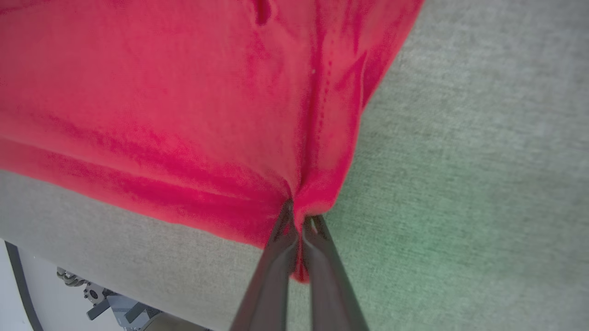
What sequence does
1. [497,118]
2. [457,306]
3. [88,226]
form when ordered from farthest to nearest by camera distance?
[88,226], [457,306], [497,118]

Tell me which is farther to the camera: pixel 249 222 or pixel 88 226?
pixel 88 226

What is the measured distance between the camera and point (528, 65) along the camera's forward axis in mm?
65

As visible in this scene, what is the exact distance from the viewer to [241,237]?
0.100 m

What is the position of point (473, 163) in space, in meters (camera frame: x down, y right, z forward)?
(0.000, 0.060, 0.075)

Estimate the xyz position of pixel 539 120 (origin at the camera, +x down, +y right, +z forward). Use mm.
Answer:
(-14, 76, 68)

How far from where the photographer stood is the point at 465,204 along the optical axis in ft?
0.260

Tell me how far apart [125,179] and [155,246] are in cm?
4.3

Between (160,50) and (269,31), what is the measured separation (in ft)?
0.145

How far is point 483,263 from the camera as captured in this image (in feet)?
0.276

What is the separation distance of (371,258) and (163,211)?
96mm

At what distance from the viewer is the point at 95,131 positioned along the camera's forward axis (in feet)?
0.337

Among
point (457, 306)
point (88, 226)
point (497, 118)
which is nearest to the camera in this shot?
point (497, 118)

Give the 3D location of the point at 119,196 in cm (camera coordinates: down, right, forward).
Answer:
(1.6, -8.6, 11.0)

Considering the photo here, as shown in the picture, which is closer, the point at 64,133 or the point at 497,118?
the point at 497,118

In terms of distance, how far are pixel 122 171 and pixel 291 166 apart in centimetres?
8.3

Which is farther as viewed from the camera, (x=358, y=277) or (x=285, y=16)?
(x=358, y=277)

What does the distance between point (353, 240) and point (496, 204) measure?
0.052 meters

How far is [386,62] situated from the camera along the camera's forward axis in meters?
0.071

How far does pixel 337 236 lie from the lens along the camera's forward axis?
0.314 ft

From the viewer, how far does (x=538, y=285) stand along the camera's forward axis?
0.267ft

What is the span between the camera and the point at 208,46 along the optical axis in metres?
0.082

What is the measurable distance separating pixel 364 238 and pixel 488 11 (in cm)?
8.6
